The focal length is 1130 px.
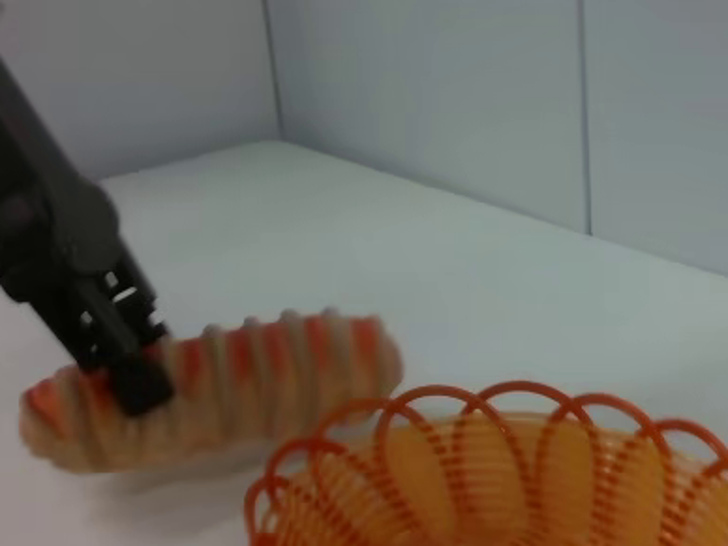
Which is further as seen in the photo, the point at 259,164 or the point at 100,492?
the point at 259,164

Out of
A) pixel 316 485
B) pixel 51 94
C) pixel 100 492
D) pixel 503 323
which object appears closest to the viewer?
pixel 316 485

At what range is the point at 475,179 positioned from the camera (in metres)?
0.82

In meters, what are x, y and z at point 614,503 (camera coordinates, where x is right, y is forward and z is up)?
(0.089, 0.407, -0.082)

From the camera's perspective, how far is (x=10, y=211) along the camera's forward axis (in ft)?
1.45

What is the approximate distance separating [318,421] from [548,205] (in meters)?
0.32

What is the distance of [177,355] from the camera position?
1.591 ft

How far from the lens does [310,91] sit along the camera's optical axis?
100.2 cm

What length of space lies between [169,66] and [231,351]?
0.57m

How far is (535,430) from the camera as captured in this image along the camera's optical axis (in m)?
0.43

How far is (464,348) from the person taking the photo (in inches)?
23.02

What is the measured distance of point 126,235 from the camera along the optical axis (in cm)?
83.2

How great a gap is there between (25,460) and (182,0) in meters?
0.57

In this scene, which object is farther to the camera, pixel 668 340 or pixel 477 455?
pixel 668 340

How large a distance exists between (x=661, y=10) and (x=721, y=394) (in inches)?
9.06

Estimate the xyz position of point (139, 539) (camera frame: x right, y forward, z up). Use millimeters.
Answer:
(-86, 460, -103)

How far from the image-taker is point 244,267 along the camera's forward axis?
0.74 metres

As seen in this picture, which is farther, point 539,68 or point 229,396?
point 539,68

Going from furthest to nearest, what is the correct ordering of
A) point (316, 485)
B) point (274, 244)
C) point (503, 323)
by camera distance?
point (274, 244), point (503, 323), point (316, 485)

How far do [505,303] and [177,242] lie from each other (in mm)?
272

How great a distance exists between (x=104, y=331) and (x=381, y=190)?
441mm

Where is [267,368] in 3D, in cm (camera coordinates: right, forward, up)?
(-4.1, 49.1, -4.0)

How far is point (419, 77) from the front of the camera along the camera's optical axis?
84.6cm
